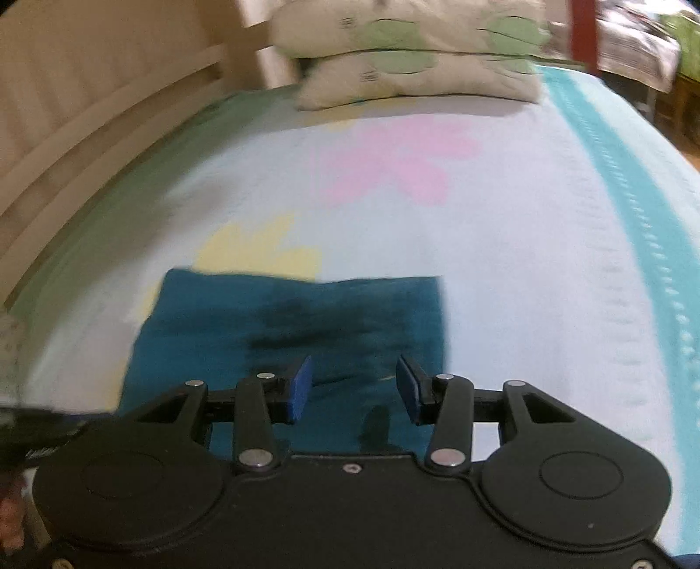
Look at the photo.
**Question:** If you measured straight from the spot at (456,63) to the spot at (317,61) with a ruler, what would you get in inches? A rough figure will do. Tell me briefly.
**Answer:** ~12 inches

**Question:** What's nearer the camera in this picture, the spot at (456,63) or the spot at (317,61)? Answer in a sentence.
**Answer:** I'd say the spot at (456,63).

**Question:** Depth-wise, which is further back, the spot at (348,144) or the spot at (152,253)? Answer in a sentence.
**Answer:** That would be the spot at (348,144).

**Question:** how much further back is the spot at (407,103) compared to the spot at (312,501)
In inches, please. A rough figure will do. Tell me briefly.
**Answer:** 20 inches farther.

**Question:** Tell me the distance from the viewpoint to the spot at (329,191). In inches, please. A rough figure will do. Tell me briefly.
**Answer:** Approximately 14 inches.

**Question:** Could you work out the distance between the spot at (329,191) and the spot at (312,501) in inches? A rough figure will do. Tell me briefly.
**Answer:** Approximately 13 inches.

